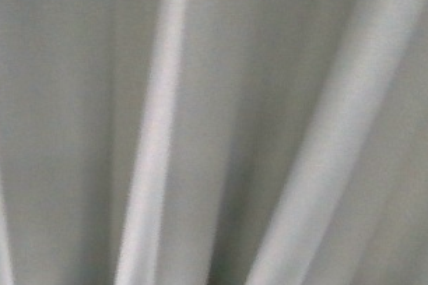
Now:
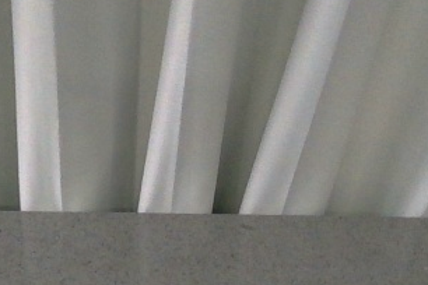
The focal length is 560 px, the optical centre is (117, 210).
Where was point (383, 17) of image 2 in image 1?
out of view
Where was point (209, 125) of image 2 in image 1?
[198, 221]
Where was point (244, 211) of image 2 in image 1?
out of view
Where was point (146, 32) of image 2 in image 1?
[117, 105]
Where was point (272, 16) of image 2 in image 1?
[281, 88]
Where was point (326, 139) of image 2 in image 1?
[346, 236]
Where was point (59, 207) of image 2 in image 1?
out of view
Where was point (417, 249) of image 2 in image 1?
out of view
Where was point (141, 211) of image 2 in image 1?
out of view
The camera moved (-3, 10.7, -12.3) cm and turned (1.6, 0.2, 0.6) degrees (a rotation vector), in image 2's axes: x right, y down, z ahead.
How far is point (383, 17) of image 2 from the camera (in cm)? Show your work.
In image 1: out of view, so can't triangulate
Depth ≈ 51.4 cm
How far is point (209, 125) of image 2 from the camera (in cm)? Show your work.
In image 1: (198, 221)
Lens distortion: small
Corrected for the turn = (198, 221) rotated by (-1.6, -0.2, -0.6) degrees = (196, 236)
Disparity in y = 236 - 125 = 111 px
Pixels from centre = 236 - 210 = 26 px
Depth = (focal length × move down - pixels from centre × move ahead) / disparity = (560 × 10.7 - 26 × (-12.3)) / 111 = (5992 - (-319.8)) / 111 = 6311.8 / 111 = 56.9 cm
